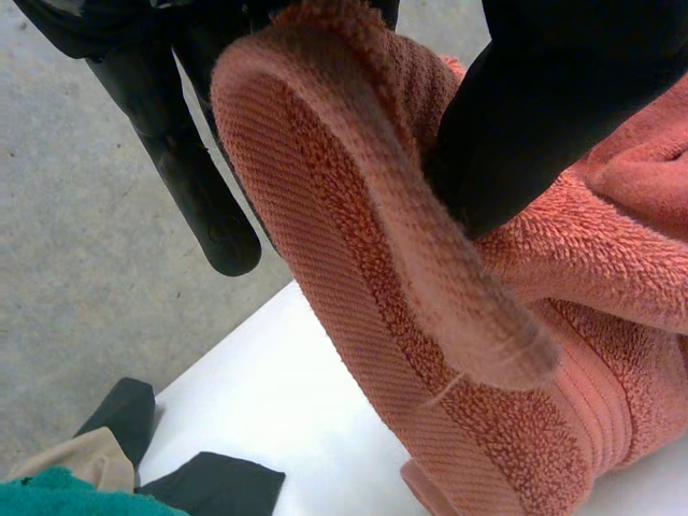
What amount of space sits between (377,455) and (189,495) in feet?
0.51

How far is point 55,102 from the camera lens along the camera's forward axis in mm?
551

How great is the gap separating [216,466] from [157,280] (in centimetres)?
35.9

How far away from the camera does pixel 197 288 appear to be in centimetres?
65.6

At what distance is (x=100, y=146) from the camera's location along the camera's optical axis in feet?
1.90

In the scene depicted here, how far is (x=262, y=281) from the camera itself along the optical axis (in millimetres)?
701

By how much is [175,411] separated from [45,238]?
0.953 ft

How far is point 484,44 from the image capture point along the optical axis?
85.6cm

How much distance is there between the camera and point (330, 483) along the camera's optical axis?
0.30 metres

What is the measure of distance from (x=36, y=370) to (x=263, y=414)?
0.37 meters

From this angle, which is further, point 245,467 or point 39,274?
point 39,274

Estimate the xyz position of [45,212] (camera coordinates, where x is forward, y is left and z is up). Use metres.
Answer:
(0.558, 0.400, 0.066)

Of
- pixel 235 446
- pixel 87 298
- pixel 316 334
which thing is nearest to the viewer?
pixel 235 446

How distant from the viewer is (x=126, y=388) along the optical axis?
1.784ft

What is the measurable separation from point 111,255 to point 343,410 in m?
0.43

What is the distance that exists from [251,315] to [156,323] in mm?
144

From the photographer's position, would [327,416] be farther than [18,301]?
No

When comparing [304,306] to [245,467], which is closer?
[245,467]

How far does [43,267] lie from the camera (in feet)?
1.85

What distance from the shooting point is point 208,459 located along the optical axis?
36.2 cm

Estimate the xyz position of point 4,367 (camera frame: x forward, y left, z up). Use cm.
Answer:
(55.6, 45.2, -14.0)

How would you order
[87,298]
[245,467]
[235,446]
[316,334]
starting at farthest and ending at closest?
[87,298]
[316,334]
[235,446]
[245,467]

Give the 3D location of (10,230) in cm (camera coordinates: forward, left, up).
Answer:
(54.3, 43.5, 4.0)
